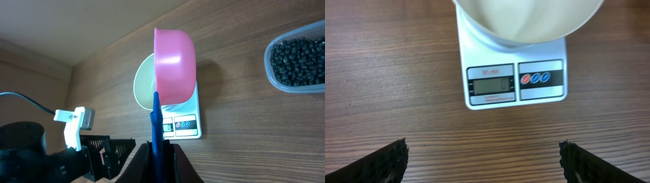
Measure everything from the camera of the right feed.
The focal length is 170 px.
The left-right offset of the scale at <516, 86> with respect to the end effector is 4.1 centimetres right.
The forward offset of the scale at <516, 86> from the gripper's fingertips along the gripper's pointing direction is 14.6 centimetres.
